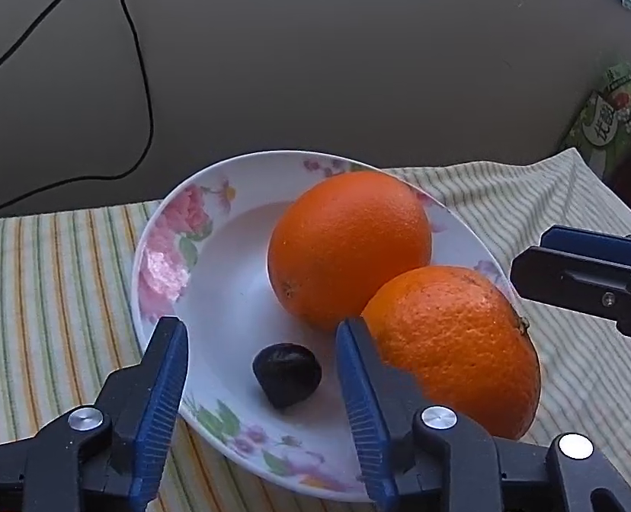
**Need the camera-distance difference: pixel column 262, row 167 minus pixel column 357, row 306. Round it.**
6 cm.

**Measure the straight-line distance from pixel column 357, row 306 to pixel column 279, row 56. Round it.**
33 cm.

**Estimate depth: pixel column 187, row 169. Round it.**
49 cm.

